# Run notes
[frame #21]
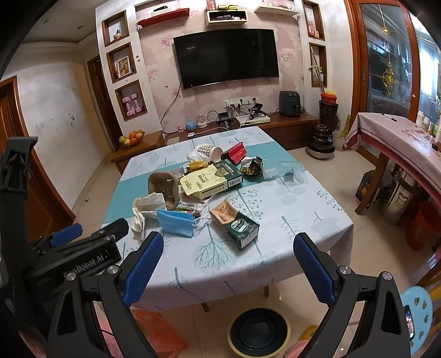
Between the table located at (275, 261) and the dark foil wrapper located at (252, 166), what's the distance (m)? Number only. 0.258
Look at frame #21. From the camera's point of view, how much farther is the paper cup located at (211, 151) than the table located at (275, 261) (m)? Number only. 0.259
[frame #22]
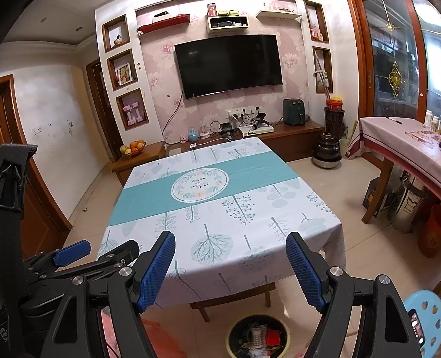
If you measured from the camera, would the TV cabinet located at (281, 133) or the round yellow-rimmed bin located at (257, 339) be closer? round yellow-rimmed bin
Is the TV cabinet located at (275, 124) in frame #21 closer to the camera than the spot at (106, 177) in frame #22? yes
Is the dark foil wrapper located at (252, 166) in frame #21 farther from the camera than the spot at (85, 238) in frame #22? no
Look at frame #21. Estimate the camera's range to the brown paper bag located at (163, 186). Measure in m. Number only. 0.439
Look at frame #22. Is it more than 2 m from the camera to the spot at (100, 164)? yes
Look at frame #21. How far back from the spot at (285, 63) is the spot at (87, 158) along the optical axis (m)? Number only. 0.476
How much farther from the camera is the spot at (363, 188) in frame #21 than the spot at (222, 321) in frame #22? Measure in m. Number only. 0.323
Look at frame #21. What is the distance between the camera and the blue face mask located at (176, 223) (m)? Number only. 0.351
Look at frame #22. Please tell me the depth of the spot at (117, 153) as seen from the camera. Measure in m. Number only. 3.028
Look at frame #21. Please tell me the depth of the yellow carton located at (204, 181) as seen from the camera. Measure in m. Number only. 0.436
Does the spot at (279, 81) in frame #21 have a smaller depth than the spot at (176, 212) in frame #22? no
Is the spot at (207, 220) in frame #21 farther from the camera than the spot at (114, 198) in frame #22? no
